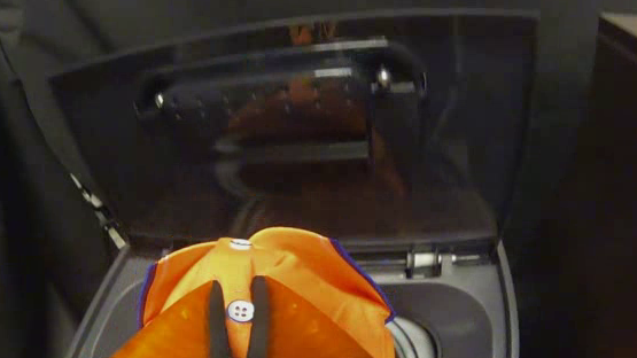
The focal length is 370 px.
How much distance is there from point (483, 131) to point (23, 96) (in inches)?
32.34

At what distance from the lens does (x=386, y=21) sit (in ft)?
0.701

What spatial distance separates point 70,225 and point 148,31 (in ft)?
1.975

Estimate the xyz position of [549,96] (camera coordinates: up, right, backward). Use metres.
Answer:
(0.149, 0.452, -0.587)

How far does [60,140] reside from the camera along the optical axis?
0.656 m

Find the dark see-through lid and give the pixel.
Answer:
[297,130]

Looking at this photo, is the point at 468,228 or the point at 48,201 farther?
the point at 48,201

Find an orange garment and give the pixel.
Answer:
[297,308]

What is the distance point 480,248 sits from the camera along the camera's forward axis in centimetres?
36.7

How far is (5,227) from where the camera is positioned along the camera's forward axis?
22.52 inches

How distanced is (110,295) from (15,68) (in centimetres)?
57.7

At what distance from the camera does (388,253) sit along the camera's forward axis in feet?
1.262

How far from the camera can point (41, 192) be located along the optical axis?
0.693 metres

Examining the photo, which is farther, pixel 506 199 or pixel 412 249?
pixel 412 249

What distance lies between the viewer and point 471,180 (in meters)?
0.304

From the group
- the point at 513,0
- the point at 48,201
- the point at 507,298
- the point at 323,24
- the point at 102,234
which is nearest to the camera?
the point at 323,24

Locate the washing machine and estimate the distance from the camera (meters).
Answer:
(481, 331), 0.313 meters

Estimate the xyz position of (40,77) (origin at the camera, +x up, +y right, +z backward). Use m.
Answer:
(0.222, -0.558, -0.568)

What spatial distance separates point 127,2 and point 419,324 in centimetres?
73.3

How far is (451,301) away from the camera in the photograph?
36.8 centimetres
